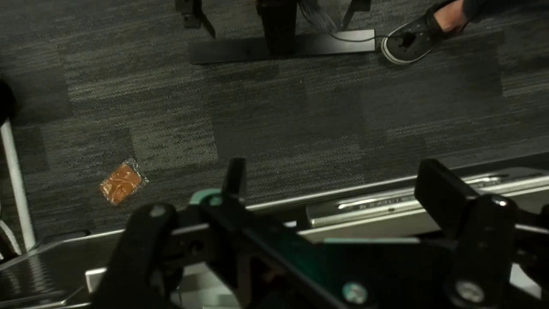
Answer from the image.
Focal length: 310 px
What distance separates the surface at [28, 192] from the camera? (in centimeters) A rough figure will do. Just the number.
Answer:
114
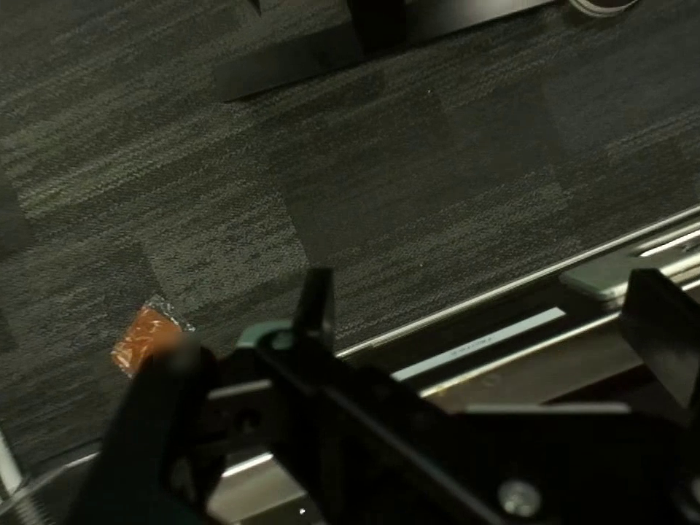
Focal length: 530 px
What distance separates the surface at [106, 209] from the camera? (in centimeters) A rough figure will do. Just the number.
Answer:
107
